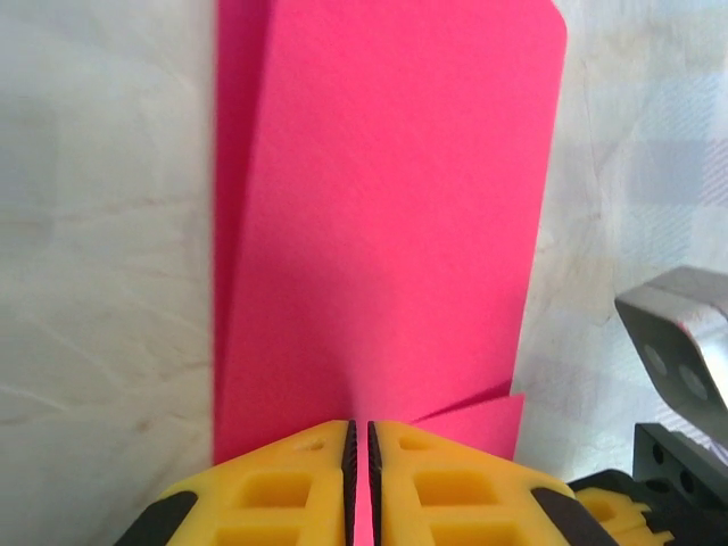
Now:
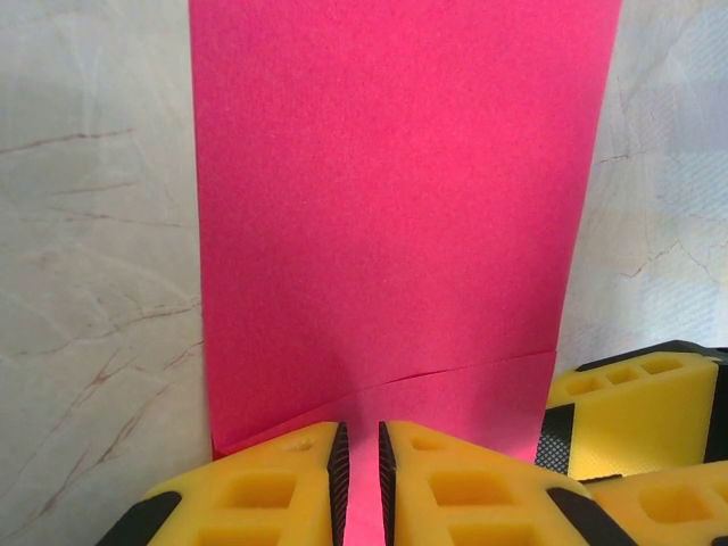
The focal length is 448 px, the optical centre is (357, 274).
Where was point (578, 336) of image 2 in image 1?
[555, 379]
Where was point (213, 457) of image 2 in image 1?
on the gripper
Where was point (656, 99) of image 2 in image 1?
[623, 165]
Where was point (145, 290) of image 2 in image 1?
[190, 342]
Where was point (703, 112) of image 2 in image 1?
[661, 176]
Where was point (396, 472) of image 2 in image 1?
on the gripper
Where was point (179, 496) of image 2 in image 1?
on the gripper
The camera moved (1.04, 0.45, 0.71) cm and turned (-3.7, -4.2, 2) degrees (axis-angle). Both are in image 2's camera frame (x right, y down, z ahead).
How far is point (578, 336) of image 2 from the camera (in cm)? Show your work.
In image 1: (555, 379)
Lens distortion: small
Corrected for the turn = (555, 379) rotated by (3.7, 4.2, -2) degrees = (596, 344)
Parallax in x = 596 − 578 = 18 px
Pixels from centre = 596 − 357 = 239 px
Depth = (focal length × move right − pixels from centre × move ahead) / parallax = (448 × 1.04 − 239 × 0.71) / 18 = (465.92 − 169.69) / 18 = 296.23 / 18 = 16.5 cm
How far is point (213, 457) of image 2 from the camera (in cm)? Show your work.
In image 1: it moves with the camera, so can't triangulate
Estimated depth ≈ 7.6 cm
